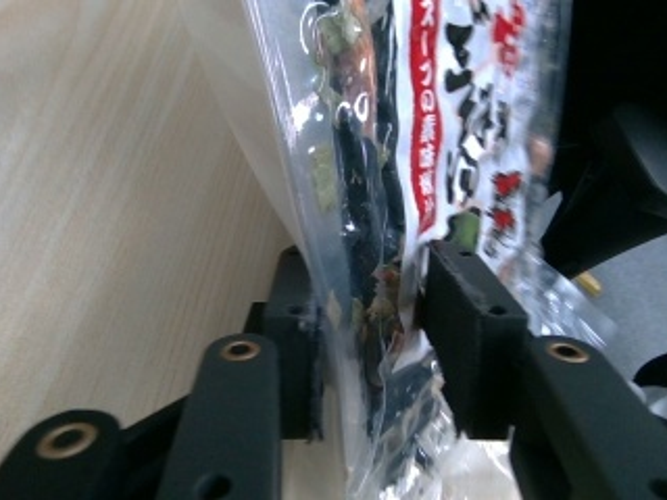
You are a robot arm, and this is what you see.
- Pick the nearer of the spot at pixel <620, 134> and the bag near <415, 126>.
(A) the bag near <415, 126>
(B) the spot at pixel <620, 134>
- A
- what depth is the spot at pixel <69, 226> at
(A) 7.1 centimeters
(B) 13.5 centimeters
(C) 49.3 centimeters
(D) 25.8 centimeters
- B
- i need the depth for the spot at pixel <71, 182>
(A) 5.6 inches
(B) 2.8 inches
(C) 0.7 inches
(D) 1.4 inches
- A
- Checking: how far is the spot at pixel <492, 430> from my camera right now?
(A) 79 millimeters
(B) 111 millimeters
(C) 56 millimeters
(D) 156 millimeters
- A
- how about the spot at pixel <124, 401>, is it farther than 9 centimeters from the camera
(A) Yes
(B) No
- A
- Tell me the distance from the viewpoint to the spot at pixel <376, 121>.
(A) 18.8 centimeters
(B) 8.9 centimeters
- B
